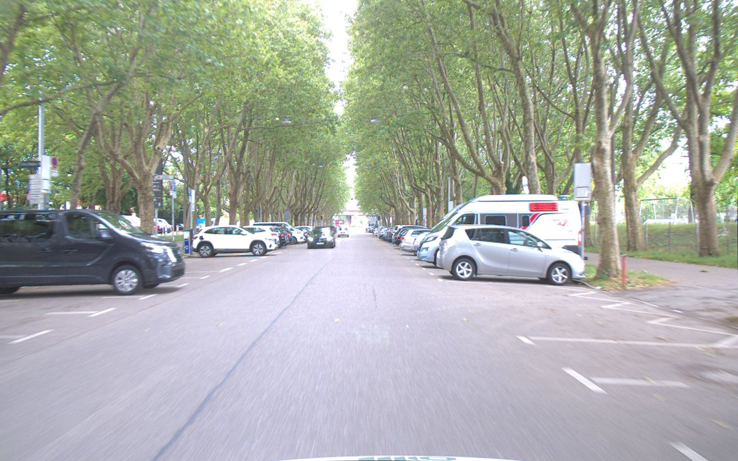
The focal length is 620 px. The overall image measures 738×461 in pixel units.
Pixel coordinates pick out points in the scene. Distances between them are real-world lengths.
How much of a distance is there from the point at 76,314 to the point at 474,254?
10.8 meters

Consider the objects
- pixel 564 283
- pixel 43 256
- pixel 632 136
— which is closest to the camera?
pixel 43 256

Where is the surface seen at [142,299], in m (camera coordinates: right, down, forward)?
(-5.00, 1.49, 13.32)

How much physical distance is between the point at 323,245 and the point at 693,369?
36637mm

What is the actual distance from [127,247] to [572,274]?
12221 millimetres

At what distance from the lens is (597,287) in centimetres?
1750

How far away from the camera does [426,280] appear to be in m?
17.7

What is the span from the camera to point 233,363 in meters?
7.01

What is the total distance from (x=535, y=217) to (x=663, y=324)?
12.2m

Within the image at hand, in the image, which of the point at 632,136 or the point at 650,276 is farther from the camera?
the point at 632,136

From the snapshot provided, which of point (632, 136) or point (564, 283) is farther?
point (632, 136)

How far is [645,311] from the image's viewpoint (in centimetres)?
1265

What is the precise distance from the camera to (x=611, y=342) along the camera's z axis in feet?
28.9

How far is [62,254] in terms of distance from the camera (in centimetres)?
1405

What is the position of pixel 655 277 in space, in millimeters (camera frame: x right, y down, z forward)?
(8164, 1423, 18073)

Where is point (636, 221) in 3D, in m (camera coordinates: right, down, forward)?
(13.80, -0.24, 32.75)

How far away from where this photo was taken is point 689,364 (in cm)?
752

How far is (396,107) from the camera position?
50.8m

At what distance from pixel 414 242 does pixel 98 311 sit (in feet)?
60.9

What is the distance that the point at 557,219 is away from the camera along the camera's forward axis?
23.0 metres

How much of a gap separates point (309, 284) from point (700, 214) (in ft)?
59.5

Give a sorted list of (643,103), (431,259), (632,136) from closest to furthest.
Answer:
1. (431,259)
2. (632,136)
3. (643,103)
